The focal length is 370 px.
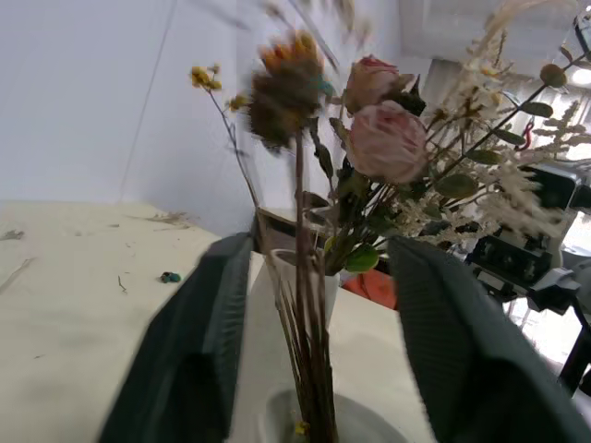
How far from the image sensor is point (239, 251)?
0.088m

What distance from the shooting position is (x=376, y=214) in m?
0.215

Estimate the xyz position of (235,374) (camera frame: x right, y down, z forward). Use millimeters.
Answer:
(-12, 31, 75)

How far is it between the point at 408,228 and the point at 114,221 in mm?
649

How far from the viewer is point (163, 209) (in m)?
0.968

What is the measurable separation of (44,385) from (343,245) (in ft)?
0.829

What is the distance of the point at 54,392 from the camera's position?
0.894 ft

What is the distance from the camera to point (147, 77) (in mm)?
774

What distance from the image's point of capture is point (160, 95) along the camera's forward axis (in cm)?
81.9

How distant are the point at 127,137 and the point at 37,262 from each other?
0.421 m

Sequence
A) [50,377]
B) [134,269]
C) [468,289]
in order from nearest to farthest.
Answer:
[468,289], [50,377], [134,269]

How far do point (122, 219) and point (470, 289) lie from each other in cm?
77.9

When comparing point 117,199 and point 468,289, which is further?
point 117,199

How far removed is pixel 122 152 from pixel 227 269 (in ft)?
2.706

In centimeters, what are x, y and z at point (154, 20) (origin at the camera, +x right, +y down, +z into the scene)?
(-28.8, -41.4, 73.7)

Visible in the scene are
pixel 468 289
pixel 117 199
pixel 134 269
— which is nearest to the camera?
pixel 468 289

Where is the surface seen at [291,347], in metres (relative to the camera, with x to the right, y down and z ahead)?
(-0.002, 0.064, 0.186)

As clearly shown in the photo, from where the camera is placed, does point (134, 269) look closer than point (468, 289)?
No

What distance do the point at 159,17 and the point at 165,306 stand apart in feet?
2.768

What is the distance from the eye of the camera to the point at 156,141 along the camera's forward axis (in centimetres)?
85.9

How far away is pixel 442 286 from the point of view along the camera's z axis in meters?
0.072

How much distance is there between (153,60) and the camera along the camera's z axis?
77.0cm
